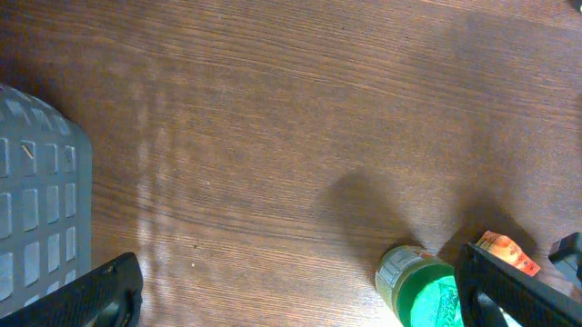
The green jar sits 0.18 m from the gripper's fingertips.
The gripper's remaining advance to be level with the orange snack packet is 0.15 m.
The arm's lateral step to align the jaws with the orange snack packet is 0.20 m to the right.
